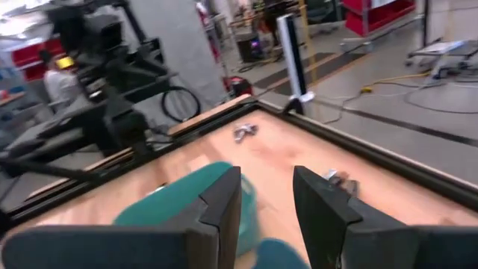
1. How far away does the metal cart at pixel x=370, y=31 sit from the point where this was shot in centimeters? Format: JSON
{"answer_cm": 333.9}
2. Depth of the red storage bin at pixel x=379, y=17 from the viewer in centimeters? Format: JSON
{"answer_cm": 333.3}
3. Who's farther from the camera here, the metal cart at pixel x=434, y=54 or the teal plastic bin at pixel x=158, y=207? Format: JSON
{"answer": "metal cart"}
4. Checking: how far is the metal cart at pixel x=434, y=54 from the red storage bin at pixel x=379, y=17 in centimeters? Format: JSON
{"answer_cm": 125.0}
